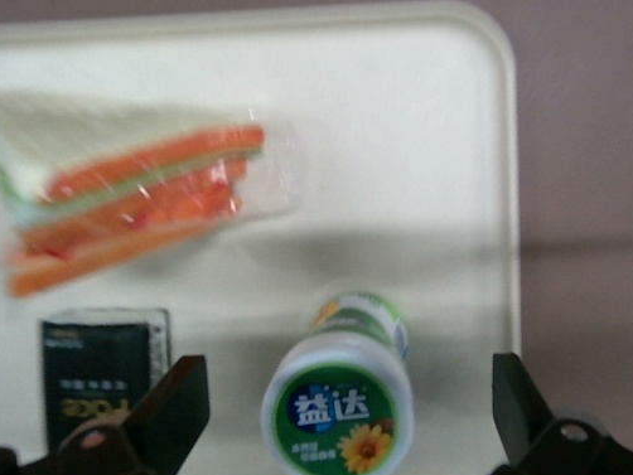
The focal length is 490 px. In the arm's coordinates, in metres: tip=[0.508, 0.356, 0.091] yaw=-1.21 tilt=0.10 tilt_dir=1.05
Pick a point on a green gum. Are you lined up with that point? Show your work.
Green gum: pixel (339, 400)
Going straight down, the gripper lands at: (360, 342)
Gap right in the picture ≈ -0.007 m
Gap up in the picture ≈ -0.019 m
Picture right, in the arm's axes = (cos(yaw), sin(yaw)) = (cos(-1.21), sin(-1.21)) = (0.353, -0.936)
Picture up, in the arm's axes = (-sin(yaw), cos(yaw)) = (0.936, 0.353)
Move = gap right * picture right + gap up * picture up = -0.007 * (0.353, -0.936) + (-0.019) * (0.936, 0.353) = (-0.020, 0.000) m
New position = tip + move = (0.508, 0.356) + (-0.020, 0.000) = (0.488, 0.356) m
Distance to move = sqrt((-0.020)^2 + 0.000^2) = 0.02000 m
Lined up (within 0.02 m)? 0.02000 >= 0.02, so no
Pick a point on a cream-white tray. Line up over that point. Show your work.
Cream-white tray: pixel (392, 116)
Going straight down, the gripper lands at: (360, 342)
Gap right in the picture ≈ 0.008 m
Gap up in the picture ≈ 0.088 m
Picture right, in the arm's axes = (cos(yaw), sin(yaw)) = (cos(-1.21), sin(-1.21)) = (0.353, -0.936)
Picture up, in the arm's axes = (-sin(yaw), cos(yaw)) = (0.936, 0.353)
Move = gap right * picture right + gap up * picture up = 0.008 * (0.353, -0.936) + 0.088 * (0.936, 0.353) = (0.085, 0.024) m
New position = tip + move = (0.508, 0.356) + (0.085, 0.024) = (0.593, 0.380) m
Distance to move = sqrt(0.085^2 + 0.024^2) = 0.088 m
Lined up to begin with (within 0.02 m)? 0.088 >= 0.02, so no
